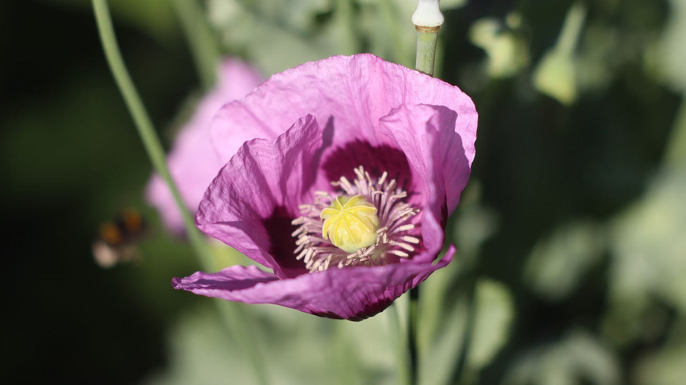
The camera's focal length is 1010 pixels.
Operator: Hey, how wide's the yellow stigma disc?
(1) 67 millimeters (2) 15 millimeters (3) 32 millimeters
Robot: (2) 15 millimeters
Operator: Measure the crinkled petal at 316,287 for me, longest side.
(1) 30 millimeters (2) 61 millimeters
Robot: (2) 61 millimeters
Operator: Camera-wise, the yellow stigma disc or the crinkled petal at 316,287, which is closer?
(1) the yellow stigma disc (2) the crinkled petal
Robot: (2) the crinkled petal
